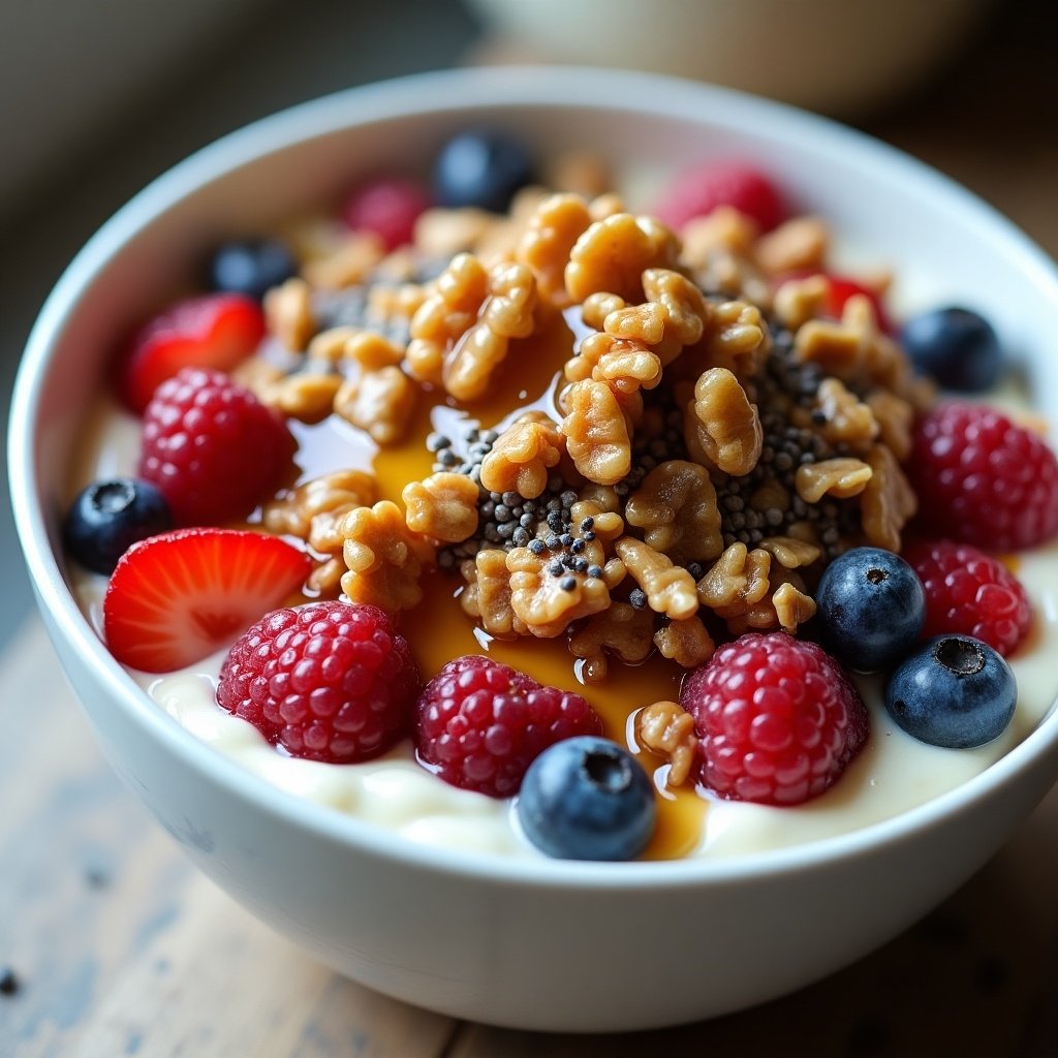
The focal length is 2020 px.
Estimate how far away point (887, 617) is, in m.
0.234
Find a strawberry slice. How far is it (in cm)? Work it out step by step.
Location: (193, 593)
Endpoints: (102, 629), (302, 552)
Size in pixels = √((302 − 102)² + (629 − 552)²) = 214 px
Real size ≈ 2.5 cm
Depth = focal length × real size / size in pixels = 2020 × 2.5 / 214 = 23.6 cm
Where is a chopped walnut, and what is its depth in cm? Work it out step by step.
Location: (470, 324)
Endpoints: (430, 382), (512, 265)
Size in pixels = √((512 − 430)² + (382 − 265)²) = 143 px
Real size ≈ 1.8 cm
Depth = focal length × real size / size in pixels = 2020 × 1.8 / 143 = 25.4 cm
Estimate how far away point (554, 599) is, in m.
0.230
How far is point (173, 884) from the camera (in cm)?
26.6
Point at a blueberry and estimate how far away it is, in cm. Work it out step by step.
Location: (587, 801)
Endpoints: (522, 784), (654, 819)
Size in pixels = √((654 − 522)² + (819 − 784)²) = 137 px
Real size ≈ 1.5 cm
Depth = focal length × real size / size in pixels = 2020 × 1.5 / 137 = 22.1 cm
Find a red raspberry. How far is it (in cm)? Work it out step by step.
Location: (322, 680)
Endpoints: (221, 670), (417, 691)
Size in pixels = √((417 − 221)² + (691 − 670)²) = 197 px
Real size ≈ 2.2 cm
Depth = focal length × real size / size in pixels = 2020 × 2.2 / 197 = 22.6 cm
